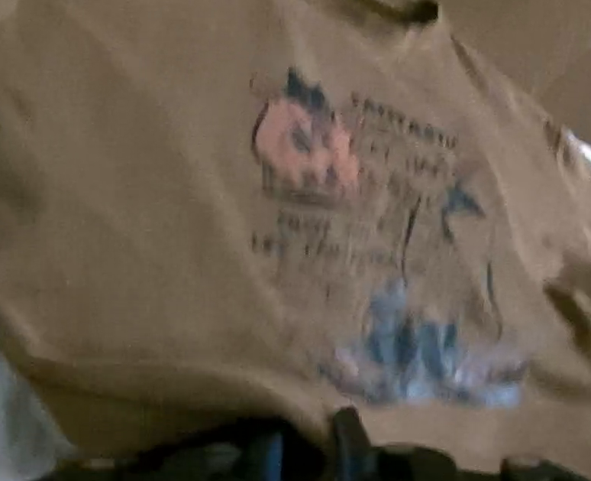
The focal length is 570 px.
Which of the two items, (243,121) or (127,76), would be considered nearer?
(127,76)

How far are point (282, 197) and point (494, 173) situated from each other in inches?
9.77

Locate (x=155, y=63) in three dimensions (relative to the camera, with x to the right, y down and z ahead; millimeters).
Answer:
(-82, -105, 315)

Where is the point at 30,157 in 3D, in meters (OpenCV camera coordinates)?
(-0.123, -0.040, 0.242)

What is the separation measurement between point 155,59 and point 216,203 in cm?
10.0

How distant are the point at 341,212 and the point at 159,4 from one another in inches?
7.07

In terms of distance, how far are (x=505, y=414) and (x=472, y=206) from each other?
0.168 m

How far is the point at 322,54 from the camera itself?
1.388ft

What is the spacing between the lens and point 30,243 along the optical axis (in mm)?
222

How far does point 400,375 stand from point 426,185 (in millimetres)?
164

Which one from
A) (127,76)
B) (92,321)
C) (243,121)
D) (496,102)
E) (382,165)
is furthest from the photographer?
(496,102)

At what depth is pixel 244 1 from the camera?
0.398 meters

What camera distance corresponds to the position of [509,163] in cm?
51.1

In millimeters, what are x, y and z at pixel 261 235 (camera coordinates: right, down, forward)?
(-18, -2, 300)

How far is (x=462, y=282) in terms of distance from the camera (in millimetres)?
381

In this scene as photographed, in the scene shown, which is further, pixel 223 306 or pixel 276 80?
pixel 276 80

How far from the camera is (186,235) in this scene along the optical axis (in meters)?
0.274

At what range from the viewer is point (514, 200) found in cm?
48.4

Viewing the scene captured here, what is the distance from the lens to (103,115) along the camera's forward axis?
0.911 ft

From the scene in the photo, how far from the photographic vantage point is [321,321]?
0.964 ft

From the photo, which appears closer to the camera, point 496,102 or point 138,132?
point 138,132

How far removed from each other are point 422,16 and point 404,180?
0.249 meters

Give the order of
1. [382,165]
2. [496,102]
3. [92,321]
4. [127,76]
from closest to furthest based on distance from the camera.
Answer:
1. [92,321]
2. [127,76]
3. [382,165]
4. [496,102]
